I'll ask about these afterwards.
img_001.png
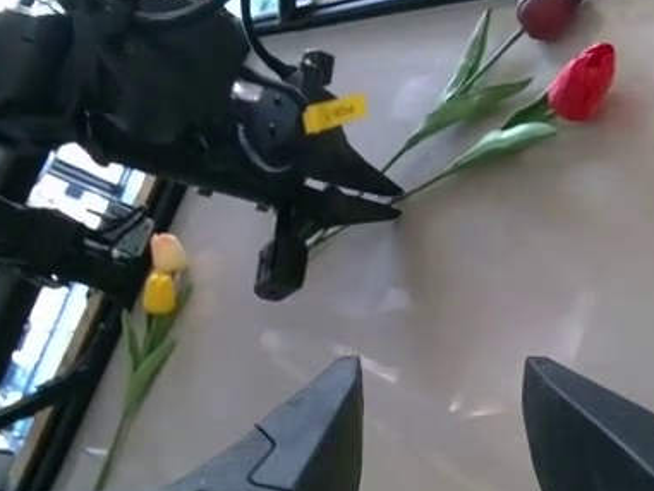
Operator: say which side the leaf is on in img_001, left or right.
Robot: Right
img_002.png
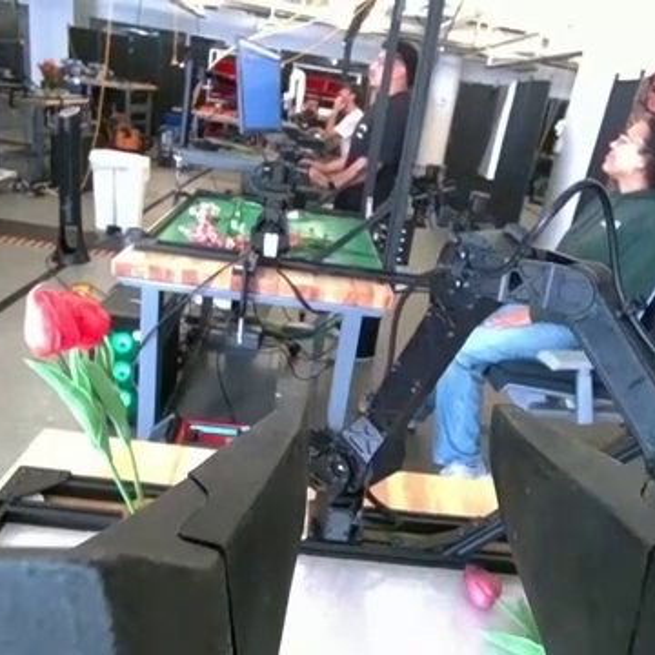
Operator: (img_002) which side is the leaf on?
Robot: Left
